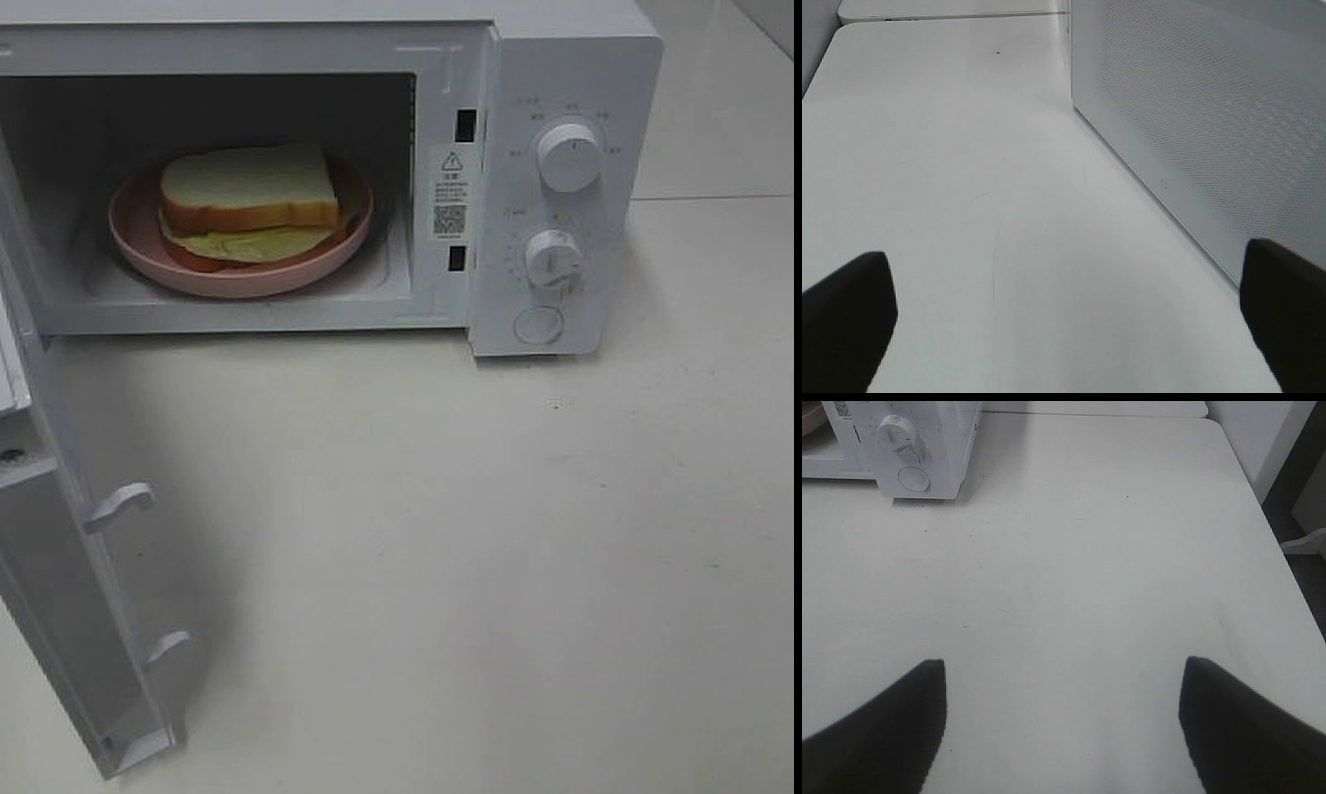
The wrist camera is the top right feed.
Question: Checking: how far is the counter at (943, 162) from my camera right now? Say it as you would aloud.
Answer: Four hundred ninety-seven millimetres.

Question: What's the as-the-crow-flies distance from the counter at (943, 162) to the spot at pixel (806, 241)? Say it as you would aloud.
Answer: One hundred fifty-one millimetres.

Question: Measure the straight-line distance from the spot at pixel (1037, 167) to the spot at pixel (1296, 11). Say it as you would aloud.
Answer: Three hundred two millimetres.

